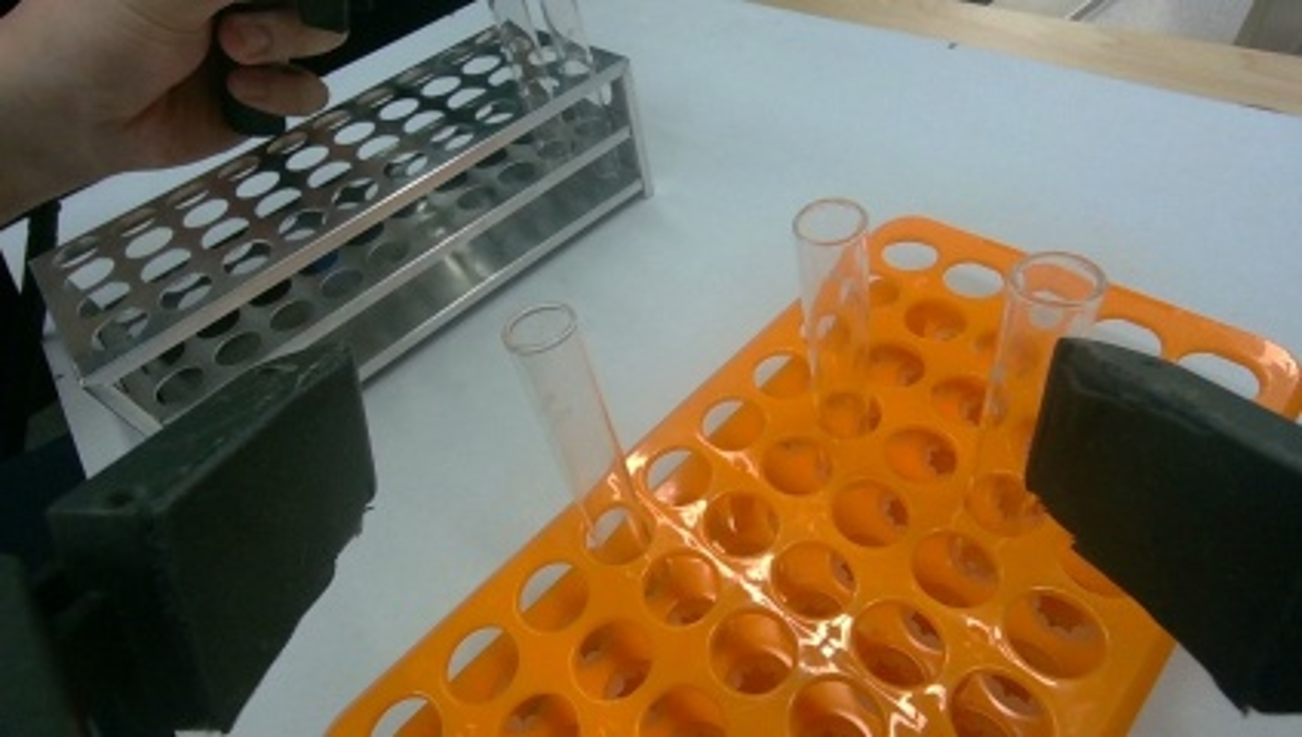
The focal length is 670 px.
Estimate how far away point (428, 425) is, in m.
0.272
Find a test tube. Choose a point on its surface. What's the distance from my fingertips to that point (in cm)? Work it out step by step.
Where the fingertips would meet: at (702, 419), depth ≈ 11.2 cm
Test tube: at (538, 333), depth ≈ 13.2 cm
Forward = object depth - fingertip depth = 13.2 - 11.2 = 2.0 cm
Right of the fingertips ≈ -3.1 cm
Down from the fingertips ≈ -1.6 cm
Total distance = √(forward² + right² + down²) = √(2.0² + (-3.1)² + (-1.6)²) = 4.0 cm
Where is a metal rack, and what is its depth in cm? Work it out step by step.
Pixel: (354, 231)
Edge pixels: (81, 379), (633, 97)
Size in the image = √((633 - 81)² + (379 - 97)²) = 620 px
Real size ≈ 24.2 cm
Depth = focal length × real size / size in the image = 670 × 24.2 / 620 = 26.2 cm
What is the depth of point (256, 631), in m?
0.064
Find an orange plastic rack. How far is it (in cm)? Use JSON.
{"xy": [849, 600], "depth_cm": 15.4}
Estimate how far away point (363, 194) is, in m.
0.269
